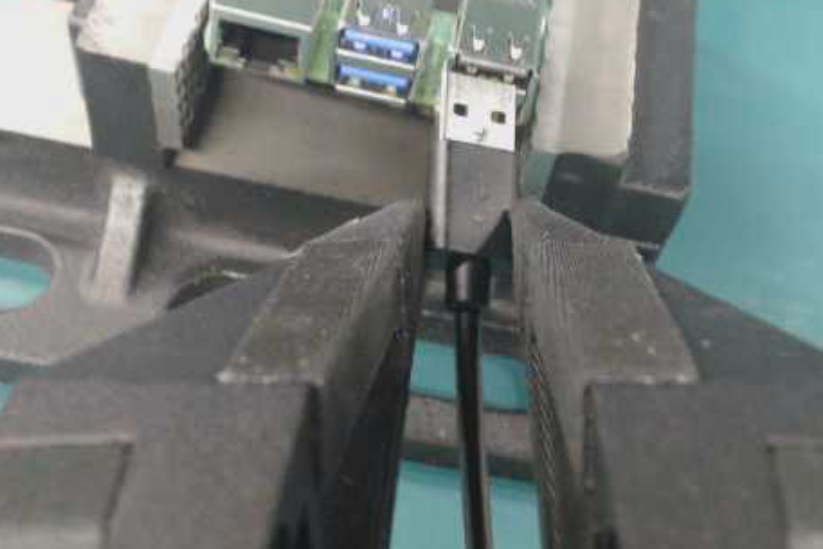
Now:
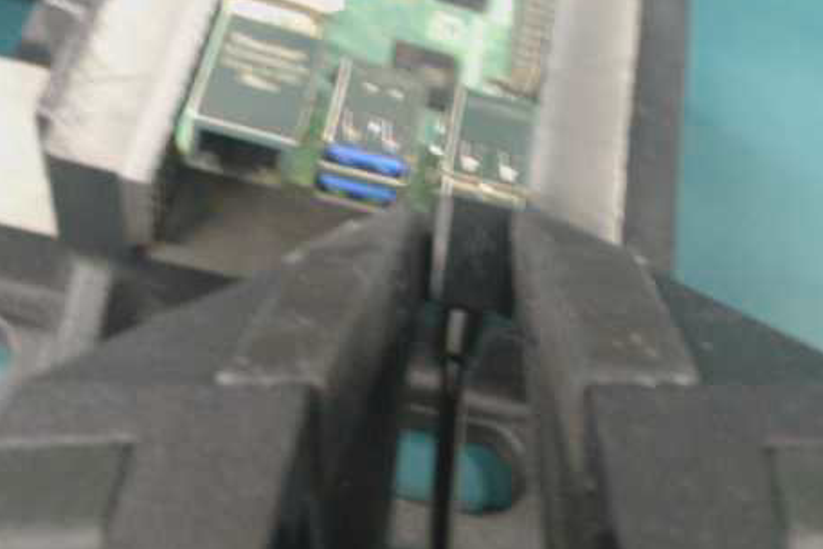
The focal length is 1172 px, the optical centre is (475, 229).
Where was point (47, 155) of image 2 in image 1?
[80, 56]
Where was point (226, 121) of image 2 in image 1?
[245, 10]
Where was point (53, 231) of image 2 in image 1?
[90, 143]
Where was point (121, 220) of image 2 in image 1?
[152, 122]
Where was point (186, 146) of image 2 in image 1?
[210, 42]
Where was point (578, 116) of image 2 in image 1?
[590, 13]
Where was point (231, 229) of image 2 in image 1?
[259, 139]
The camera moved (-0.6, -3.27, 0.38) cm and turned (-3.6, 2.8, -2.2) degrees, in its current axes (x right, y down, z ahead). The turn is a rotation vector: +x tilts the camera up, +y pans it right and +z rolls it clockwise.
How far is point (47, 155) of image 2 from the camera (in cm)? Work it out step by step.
In image 1: (80, 56)
Lens distortion: small
With the camera's turn undone = (80, 56) rotated by (3.6, -2.8, 2.2) degrees = (19, -41)
Shift in y = -41 - 155 = -196 px
Pixels from centre = -41 - 229 = -270 px
Depth = (focal length × move down - pixels from centre × move ahead) / shift = (1172 × (-3.27) - (-270) × 0.38) / (-196) = (-3832.44 - (-102.6)) / (-196) = -3729.84 / (-196) = 19.0 cm
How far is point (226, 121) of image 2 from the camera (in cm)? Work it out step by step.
In image 1: (245, 10)
Lens distortion: small
With the camera's turn undone = (245, 10) rotated by (3.6, -2.8, 2.2) degrees = (191, -80)
Shift in y = -80 - 121 = -201 px
Pixels from centre = -80 - 229 = -309 px
Depth = (focal length × move down - pixels from centre × move ahead) / shift = (1172 × (-3.27) - (-309) × 0.38) / (-201) = (-3832.44 - (-117.42)) / (-201) = -3715.02 / (-201) = 18.5 cm
